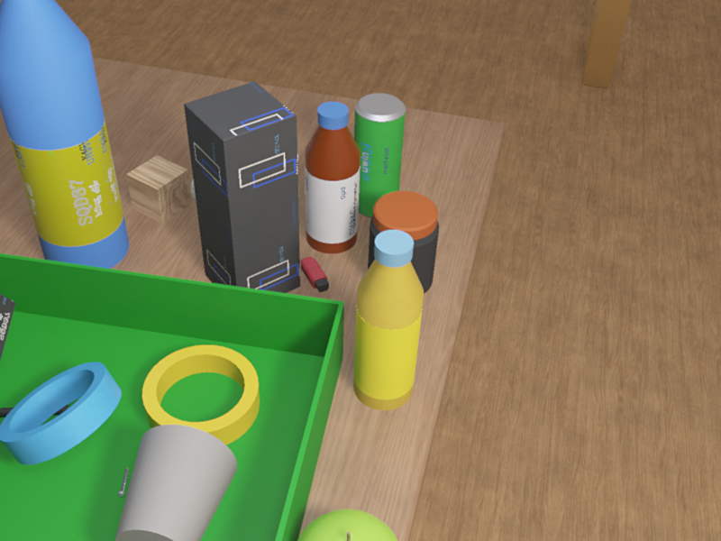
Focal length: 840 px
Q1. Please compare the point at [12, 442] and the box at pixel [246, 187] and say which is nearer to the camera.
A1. The point at [12, 442]

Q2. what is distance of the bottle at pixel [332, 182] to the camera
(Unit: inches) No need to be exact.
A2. 33 in

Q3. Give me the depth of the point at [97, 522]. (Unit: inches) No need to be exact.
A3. 26 in

